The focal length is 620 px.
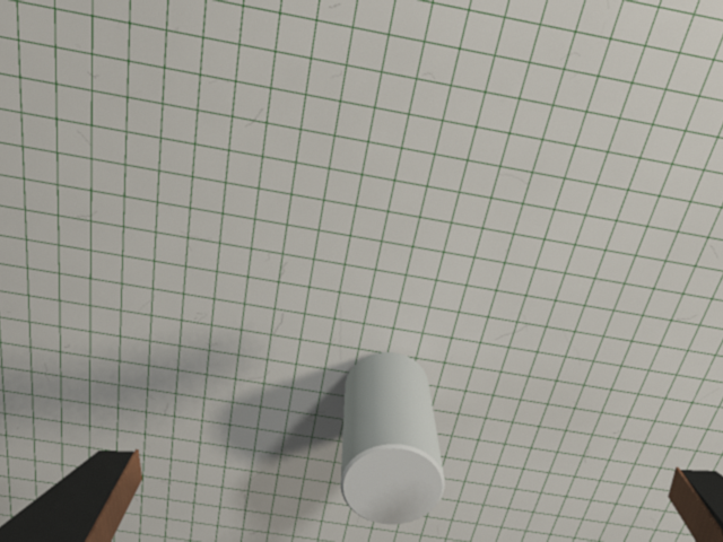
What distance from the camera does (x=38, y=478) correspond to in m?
0.282

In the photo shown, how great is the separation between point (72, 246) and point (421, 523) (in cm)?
19.7

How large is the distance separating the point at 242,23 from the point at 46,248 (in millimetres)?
114

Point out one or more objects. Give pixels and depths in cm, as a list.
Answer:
- cylinder [390,440]: 20.3 cm

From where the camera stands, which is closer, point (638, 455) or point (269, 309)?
point (269, 309)

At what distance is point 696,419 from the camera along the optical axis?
268 millimetres

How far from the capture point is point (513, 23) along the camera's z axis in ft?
0.665

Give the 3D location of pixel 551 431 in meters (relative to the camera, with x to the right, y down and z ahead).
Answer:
(0.083, 0.070, 0.271)

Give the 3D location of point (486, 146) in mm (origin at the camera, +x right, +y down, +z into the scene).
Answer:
(44, -44, 219)

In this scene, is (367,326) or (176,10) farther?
(367,326)

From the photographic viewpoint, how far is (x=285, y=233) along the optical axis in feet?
0.765

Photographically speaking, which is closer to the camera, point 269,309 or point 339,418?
point 269,309

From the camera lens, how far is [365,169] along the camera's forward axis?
0.223 m

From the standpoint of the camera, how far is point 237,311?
0.810 ft

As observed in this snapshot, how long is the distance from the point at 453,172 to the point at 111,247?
0.132 meters

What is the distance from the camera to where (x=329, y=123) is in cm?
21.6

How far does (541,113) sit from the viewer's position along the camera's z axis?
215 millimetres

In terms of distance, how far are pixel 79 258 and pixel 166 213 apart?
0.131 feet
